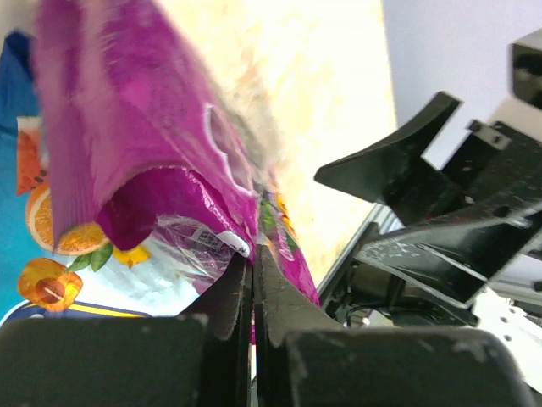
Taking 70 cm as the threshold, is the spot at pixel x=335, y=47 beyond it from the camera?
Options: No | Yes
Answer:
No
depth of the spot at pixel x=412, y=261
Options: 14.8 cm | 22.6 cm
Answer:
22.6 cm
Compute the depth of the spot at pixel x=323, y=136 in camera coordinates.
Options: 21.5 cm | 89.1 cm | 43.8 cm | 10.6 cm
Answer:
43.8 cm
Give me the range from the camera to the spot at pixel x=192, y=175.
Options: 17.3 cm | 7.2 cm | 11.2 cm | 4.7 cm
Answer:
11.2 cm
